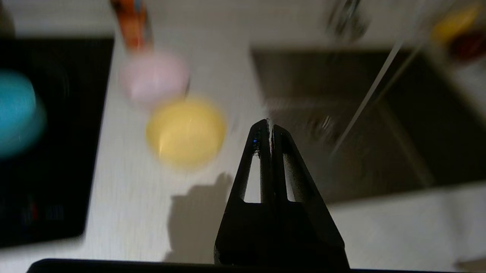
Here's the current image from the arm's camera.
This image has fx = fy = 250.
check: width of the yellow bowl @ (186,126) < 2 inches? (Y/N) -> N.
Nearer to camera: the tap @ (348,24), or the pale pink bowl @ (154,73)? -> The pale pink bowl.
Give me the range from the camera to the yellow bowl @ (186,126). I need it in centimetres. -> 41.3 centimetres.
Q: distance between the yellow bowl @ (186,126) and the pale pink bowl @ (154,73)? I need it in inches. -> 5.9 inches.
